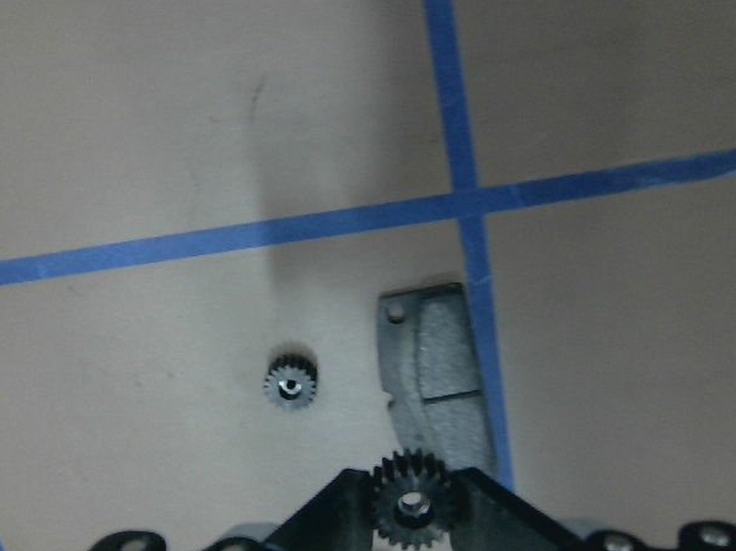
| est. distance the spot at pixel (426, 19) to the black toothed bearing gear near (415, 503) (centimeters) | 15.7 |
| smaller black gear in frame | Yes. |
